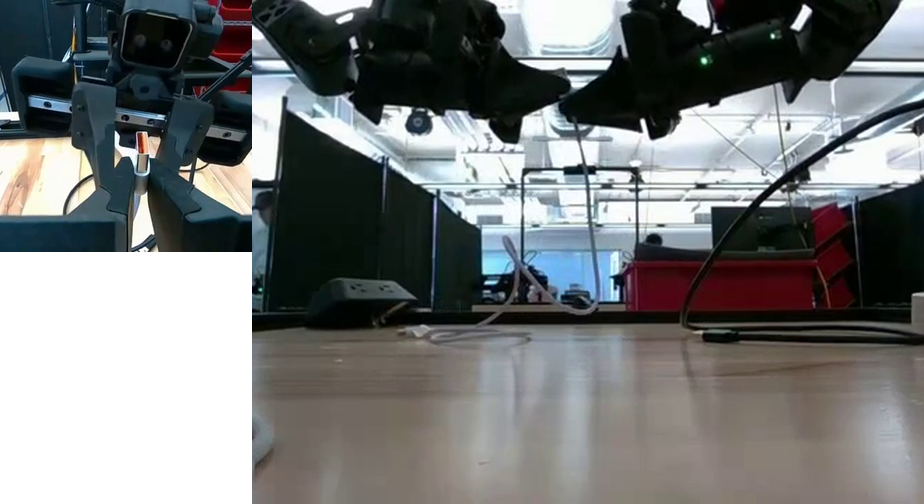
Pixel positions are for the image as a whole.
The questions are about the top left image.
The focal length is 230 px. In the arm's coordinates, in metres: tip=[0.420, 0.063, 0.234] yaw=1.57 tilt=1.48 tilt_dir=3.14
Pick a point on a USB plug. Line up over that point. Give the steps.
USB plug: at (141, 150)
Going straight down, the gripper lands at: (139, 167)
Error right in the picture ≈ 0.000 m
Error up in the picture ≈ -0.005 m (as if seen from straight overhead; perspective puts the point's pixel above the landing spot)
Picture right, in the arm's axes = (cos(yaw), sin(yaw)) = (cos(1.57), sin(1.57)) = (0.001, 1.000)
Picture up, in the arm's axes = (-sin(yaw), cos(yaw)) = (-1.000, 0.001)
Move = error right * picture right + error up * picture up = 0.000 * (0.001, 1.000) + (-0.005) * (-1.000, 0.001) = (0.005, 0.000) m
Target = tip + move = (0.420, 0.063) + (0.005, 0.000) = (0.425, 0.063) m
Distance to move = sqrt(0.005^2 + 0.000^2) = 0.005 m
Lined up before the move (within 0.02 m)? 0.005 < 0.02, so yes
